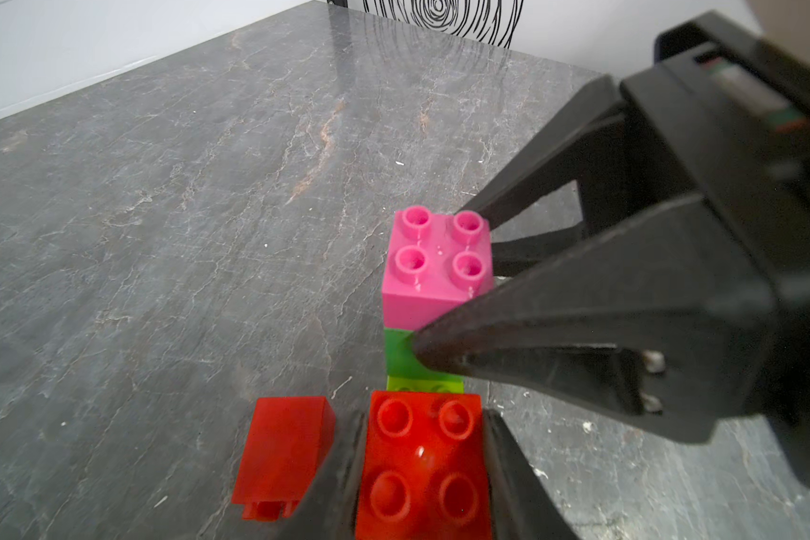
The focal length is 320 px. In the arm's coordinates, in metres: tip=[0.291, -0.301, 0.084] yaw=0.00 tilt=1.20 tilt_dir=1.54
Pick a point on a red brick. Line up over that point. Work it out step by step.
Red brick: at (423, 469)
Going straight down, the gripper lands at: (424, 438)
Offset right in the image ≈ -0.002 m
Offset up in the image ≈ -0.010 m
Image right, in the arm's axes = (cos(yaw), sin(yaw)) = (cos(0.00), sin(0.00)) = (1.000, 0.000)
Image up, in the arm's axes = (-sin(yaw), cos(yaw)) = (0.000, 1.000)
Move = offset right × image right + offset up × image up = -0.002 × (1.000, 0.000) + (-0.010) × (0.000, 1.000) = (-0.002, -0.010) m
New position = tip + move = (0.291, -0.301) + (-0.002, -0.010) = (0.289, -0.311) m
Length of the move = √((-0.002)² + (-0.010)²) = 0.010 m
Lined up already (within 0.02 m)? 0.010 < 0.02, so yes
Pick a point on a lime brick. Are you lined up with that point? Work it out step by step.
Lime brick: at (425, 382)
Going straight down, the gripper lands at: (424, 438)
Offset right in the image ≈ 0.001 m
Offset up in the image ≈ 0.020 m
Image right, in the arm's axes = (cos(yaw), sin(yaw)) = (cos(0.00), sin(0.00)) = (1.000, 0.000)
Image up, in the arm's axes = (-sin(yaw), cos(yaw)) = (0.000, 1.000)
Move = offset right × image right + offset up × image up = 0.001 × (1.000, 0.000) + 0.020 × (0.000, 1.000) = (0.001, 0.020) m
New position = tip + move = (0.291, -0.301) + (0.001, 0.020) = (0.292, -0.281) m
Length of the move = √(0.001² + 0.020²) = 0.02002 m
Lined up (within 0.02 m)? 0.02002 ≥ 0.02, so no
